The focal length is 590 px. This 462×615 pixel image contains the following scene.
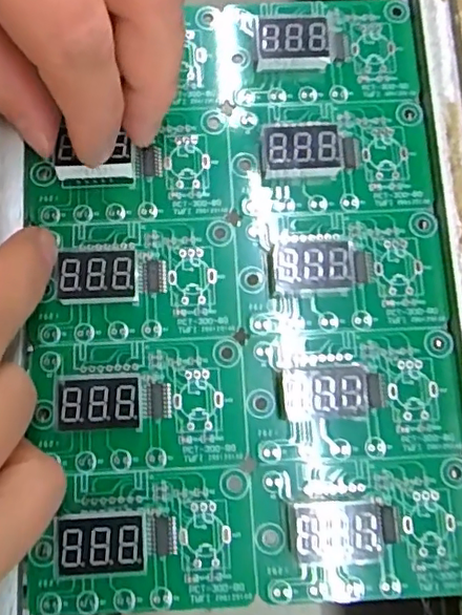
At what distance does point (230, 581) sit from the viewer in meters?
0.163

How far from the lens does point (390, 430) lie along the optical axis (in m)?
0.173

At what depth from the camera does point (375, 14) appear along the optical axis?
0.195 meters

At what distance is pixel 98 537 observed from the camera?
0.156 metres

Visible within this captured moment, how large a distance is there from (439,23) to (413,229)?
0.068 metres

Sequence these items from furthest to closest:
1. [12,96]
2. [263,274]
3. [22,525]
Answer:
1. [263,274]
2. [12,96]
3. [22,525]

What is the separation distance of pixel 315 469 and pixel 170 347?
5.4cm

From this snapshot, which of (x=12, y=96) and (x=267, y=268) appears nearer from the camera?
(x=12, y=96)

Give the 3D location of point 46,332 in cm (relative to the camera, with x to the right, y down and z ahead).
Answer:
(-5.4, 0.7, 17.1)

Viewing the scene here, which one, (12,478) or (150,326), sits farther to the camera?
(150,326)

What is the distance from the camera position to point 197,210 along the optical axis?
7.13 inches

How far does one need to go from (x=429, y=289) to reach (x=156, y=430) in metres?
0.091

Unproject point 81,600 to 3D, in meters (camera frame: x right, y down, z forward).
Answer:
(-0.041, 0.079, 0.159)

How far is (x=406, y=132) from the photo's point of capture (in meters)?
0.189

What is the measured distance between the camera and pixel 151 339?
0.173 metres

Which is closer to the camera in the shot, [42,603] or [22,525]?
[22,525]

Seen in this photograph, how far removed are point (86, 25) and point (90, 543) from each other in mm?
126

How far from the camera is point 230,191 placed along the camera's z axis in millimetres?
183

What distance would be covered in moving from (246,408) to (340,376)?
28 millimetres

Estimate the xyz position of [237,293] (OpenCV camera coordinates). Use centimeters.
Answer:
(0.2, -0.4, 17.7)

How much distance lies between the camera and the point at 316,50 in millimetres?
184

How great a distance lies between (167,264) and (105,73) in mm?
61

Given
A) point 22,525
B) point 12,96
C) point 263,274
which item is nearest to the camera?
point 22,525
